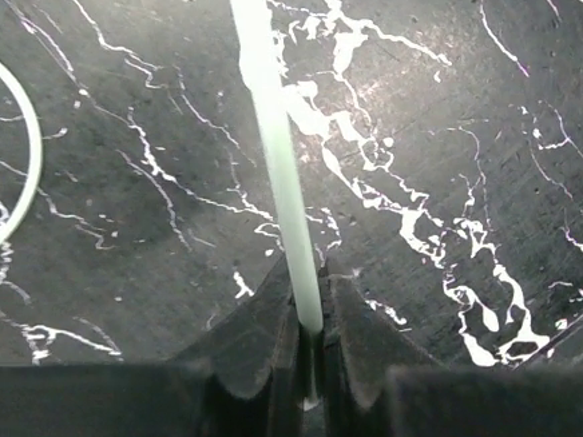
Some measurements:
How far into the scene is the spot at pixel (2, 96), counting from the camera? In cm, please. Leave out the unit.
22.4

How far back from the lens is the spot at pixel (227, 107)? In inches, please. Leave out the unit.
9.4

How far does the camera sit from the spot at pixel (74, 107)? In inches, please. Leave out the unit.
9.0

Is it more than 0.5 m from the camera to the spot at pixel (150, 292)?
No

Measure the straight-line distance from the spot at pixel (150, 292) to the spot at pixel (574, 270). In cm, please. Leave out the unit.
21.1

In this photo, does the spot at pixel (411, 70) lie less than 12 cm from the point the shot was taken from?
No

